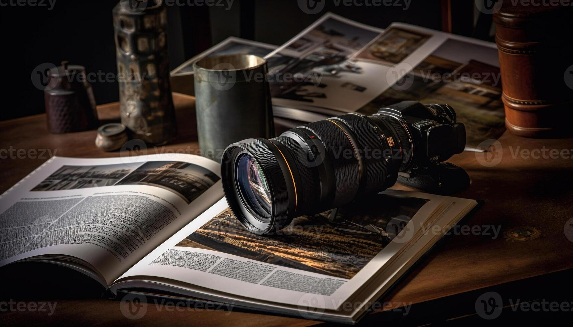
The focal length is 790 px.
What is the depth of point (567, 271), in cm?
61.7
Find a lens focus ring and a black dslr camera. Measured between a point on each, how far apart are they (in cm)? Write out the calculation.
Lens focus ring: pixel (303, 173), depth: about 66.1 cm
Black dslr camera: pixel (341, 163), depth: about 67.6 cm
Gap across the image: about 3.4 cm
Depth gap = 67.6 - 66.1 = 1.5 cm
Total distance = sqrt(gap across the image^2 + depth gap^2) = sqrt(3.4^2 + 1.5^2) = 3.7 cm
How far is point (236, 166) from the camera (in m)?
0.704
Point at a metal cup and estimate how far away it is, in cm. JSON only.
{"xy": [232, 101], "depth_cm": 78.7}
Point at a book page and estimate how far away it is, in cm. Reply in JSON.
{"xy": [291, 253], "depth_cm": 64.8}
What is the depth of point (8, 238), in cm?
67.9
